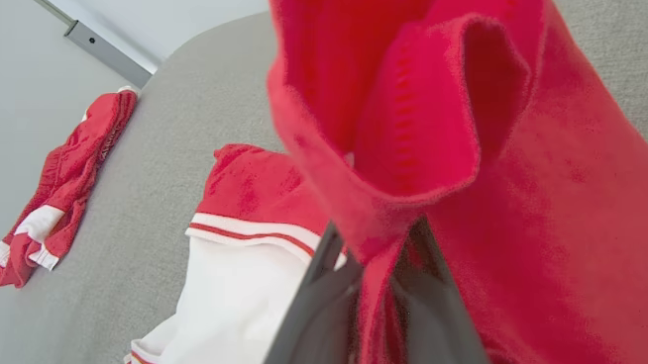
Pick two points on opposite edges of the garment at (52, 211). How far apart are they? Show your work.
True span ≈ 24.8 cm
Edges: (10, 284), (124, 87)
Apparent span = √((124 - 10)² + (284 - 87)²) = 228 px
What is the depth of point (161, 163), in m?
0.462
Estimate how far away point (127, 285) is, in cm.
38.7
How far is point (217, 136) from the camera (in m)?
0.425
